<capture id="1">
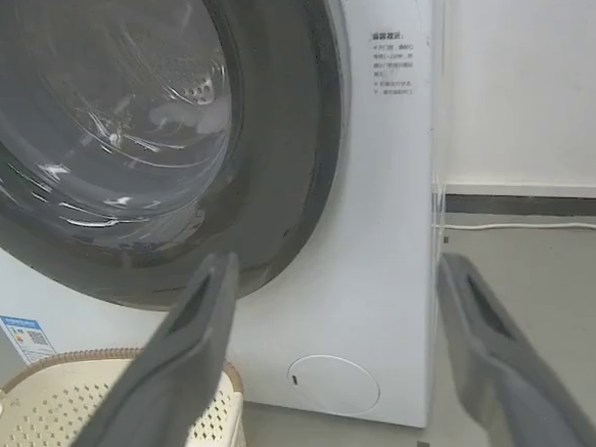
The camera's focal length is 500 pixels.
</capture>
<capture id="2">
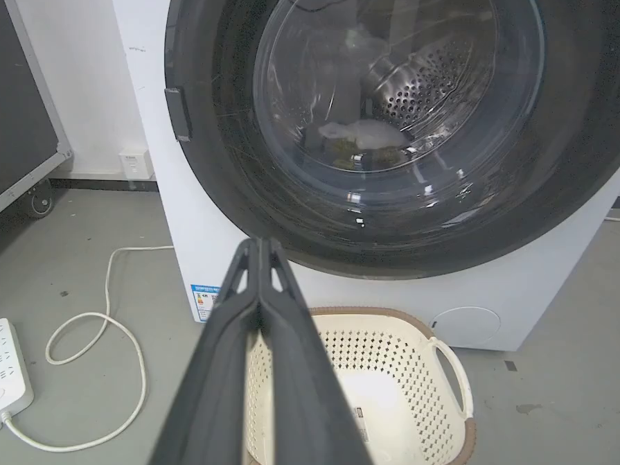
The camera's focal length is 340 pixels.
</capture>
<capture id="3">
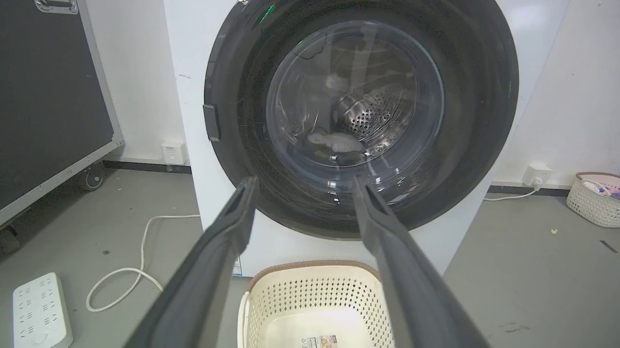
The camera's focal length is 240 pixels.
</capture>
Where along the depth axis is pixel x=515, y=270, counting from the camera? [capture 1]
863 mm
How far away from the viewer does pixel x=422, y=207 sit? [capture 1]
428 mm
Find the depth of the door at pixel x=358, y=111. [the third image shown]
449 mm
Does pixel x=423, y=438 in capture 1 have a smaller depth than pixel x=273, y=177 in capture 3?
no
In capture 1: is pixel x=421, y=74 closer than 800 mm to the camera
yes
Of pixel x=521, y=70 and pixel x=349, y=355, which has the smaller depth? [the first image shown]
pixel x=349, y=355
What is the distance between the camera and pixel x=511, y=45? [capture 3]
301 mm
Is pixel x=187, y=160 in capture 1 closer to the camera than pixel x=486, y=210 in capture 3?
yes
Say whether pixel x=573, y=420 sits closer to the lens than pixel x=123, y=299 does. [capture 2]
yes
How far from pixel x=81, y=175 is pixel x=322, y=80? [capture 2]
1103 mm
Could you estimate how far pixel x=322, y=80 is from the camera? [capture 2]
420 mm
